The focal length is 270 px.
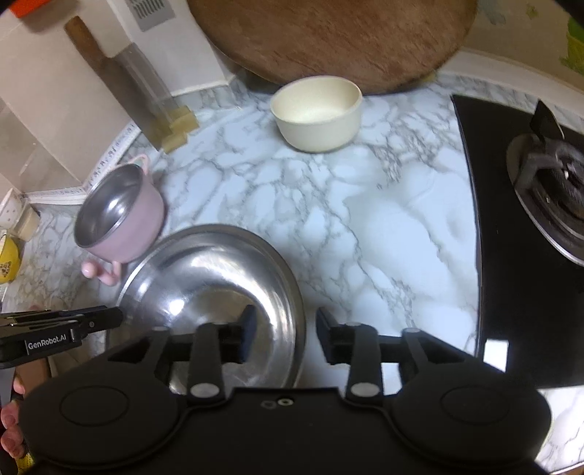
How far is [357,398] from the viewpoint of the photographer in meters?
0.054

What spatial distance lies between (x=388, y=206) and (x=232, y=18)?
0.327 meters

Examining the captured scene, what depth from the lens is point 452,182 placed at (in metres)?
0.258

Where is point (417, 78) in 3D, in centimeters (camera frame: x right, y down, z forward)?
(18.9, -24.6, 30.3)

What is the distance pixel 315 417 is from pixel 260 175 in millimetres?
308

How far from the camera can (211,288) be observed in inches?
8.00

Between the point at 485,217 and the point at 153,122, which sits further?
the point at 153,122

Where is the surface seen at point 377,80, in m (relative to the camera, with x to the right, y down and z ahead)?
(0.134, -0.246, 0.328)

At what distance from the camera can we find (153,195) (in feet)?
0.973

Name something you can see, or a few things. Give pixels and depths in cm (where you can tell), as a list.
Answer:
- large round wooden board (328, 37): 28.2 cm
- black gas hob (529, 238)
- cream round bowl (315, 113): 35.0 cm

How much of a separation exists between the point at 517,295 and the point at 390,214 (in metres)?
0.154

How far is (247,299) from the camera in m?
0.193

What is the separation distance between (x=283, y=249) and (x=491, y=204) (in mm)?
230

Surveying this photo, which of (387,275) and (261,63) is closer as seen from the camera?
(387,275)

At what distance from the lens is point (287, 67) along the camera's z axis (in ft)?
1.120

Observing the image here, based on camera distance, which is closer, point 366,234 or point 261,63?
point 366,234

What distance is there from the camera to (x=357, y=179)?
29.0cm

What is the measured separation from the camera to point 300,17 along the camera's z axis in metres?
0.260
